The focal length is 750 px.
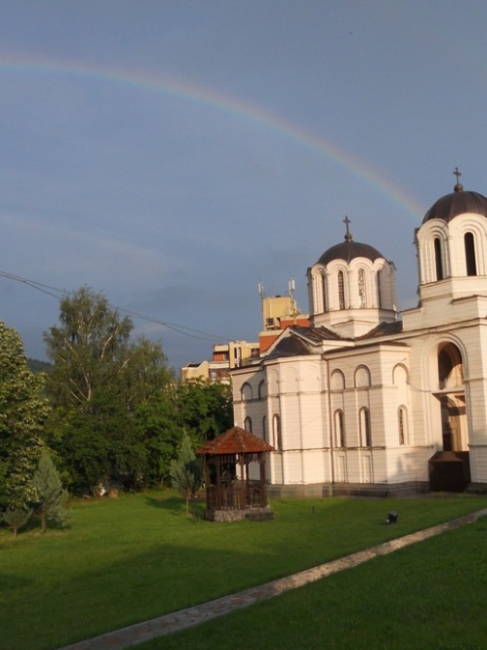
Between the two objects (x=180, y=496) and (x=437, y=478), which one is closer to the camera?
(x=437, y=478)

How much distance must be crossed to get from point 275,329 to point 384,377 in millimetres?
42562

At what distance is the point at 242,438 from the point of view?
2500 cm

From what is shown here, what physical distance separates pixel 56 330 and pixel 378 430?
22088 millimetres

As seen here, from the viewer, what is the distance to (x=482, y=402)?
90.3ft

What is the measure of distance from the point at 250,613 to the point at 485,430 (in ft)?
65.6

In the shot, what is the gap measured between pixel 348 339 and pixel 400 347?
13.3 feet

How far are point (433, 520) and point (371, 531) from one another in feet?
7.74

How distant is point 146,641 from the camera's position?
8666mm

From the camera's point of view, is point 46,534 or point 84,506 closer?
point 46,534

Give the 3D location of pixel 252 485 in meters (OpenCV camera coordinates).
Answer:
(0.31, 5.36, 24.79)

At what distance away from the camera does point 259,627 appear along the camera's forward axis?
877 centimetres

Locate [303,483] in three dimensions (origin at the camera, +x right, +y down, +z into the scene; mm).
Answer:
(2594, 6815, 31816)

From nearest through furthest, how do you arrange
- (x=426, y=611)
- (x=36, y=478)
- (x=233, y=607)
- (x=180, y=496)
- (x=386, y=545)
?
(x=426, y=611), (x=233, y=607), (x=386, y=545), (x=36, y=478), (x=180, y=496)

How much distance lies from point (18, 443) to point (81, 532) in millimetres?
3339

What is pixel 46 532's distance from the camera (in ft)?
76.1

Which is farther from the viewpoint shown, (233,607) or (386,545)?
(386,545)

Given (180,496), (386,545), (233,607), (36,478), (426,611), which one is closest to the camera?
(426,611)

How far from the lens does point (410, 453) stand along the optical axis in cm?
3038

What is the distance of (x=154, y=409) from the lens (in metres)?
40.6

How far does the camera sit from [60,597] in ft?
39.8

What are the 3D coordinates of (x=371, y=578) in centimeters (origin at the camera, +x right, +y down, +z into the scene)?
(199, 393, 1138)

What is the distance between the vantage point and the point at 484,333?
2822 centimetres
